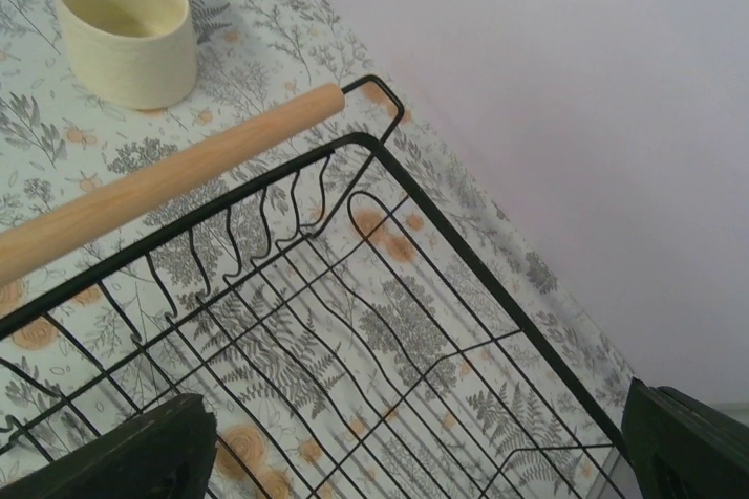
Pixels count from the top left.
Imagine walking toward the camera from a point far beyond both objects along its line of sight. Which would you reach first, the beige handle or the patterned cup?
the patterned cup

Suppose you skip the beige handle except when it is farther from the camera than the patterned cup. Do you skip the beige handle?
yes

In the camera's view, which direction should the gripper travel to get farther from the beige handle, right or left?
right

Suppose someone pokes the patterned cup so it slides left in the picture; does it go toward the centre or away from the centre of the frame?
away from the centre

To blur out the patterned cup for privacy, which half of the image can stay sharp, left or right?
right

